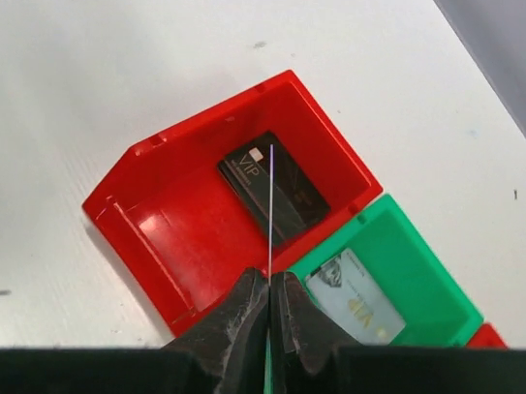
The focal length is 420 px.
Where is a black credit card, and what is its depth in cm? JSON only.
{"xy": [300, 205], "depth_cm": 35.1}
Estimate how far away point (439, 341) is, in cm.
30.4
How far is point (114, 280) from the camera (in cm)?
30.7
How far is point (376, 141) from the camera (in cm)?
42.7
